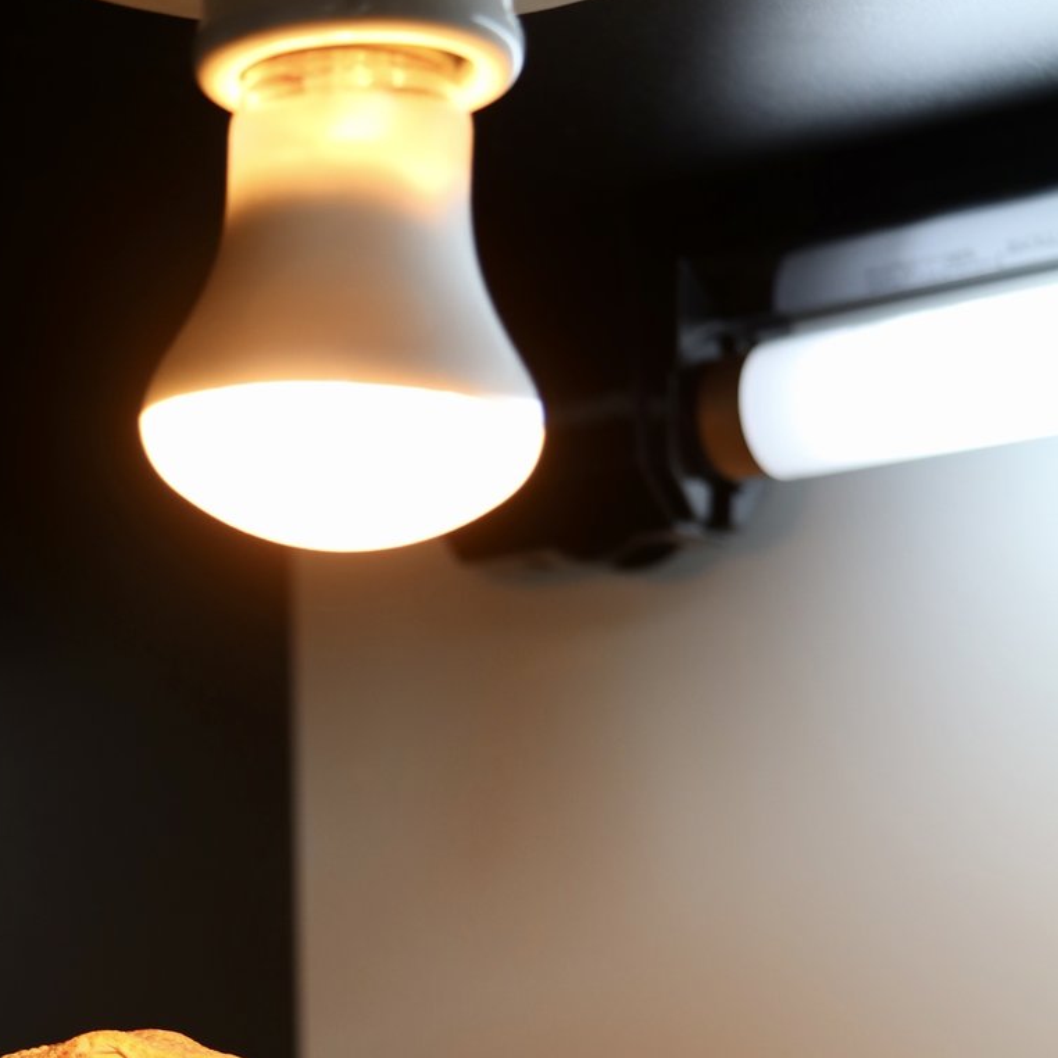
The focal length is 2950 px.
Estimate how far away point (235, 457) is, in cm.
45.9
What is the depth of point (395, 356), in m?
0.436
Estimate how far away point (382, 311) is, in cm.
43.8
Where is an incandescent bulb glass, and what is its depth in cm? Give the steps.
Pixel: (345, 315)
Edge pixels: (336, 549), (357, 49)
Span in pixels = sqrt((357 - 336)**2 + (549 - 49)**2) = 500 px
Real span ~ 7.6 cm
Distance from the camera = focal length * real span / span in pixels = 2950 * 7.6 / 500 = 44.8 cm
